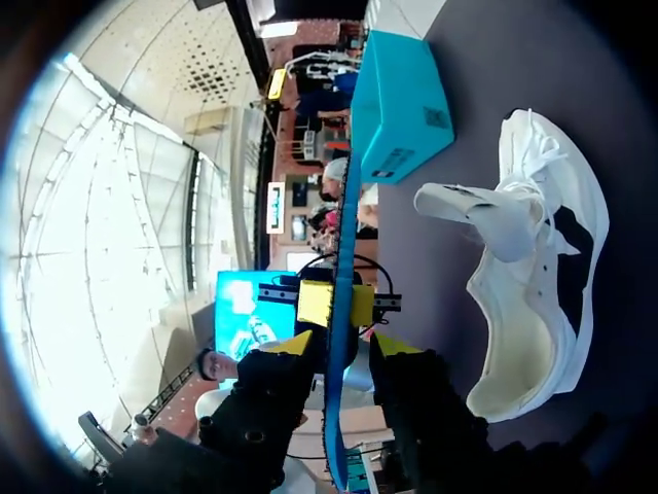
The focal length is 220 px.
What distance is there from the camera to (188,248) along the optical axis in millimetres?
4714

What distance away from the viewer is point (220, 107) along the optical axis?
4524 mm

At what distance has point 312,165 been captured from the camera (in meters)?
6.218

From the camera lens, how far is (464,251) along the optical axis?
325mm

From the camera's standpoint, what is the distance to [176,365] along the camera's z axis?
343.4cm

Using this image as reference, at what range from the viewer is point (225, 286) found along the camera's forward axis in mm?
1443

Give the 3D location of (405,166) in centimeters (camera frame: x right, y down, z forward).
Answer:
(15.2, -21.3, 48.5)

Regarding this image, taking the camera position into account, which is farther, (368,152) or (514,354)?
(368,152)

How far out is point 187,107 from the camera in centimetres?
379.5

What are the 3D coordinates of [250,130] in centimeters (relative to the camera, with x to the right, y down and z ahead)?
(-296.2, -391.3, 563.5)

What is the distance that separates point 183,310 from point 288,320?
15.163 ft

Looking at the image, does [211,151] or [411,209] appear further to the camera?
[211,151]

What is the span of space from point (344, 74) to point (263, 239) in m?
5.046

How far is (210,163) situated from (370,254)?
5.262 meters

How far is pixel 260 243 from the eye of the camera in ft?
20.587

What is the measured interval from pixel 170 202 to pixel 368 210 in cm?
507.2

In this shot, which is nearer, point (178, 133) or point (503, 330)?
point (503, 330)

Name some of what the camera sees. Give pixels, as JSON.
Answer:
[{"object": "insole", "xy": [339, 237]}]
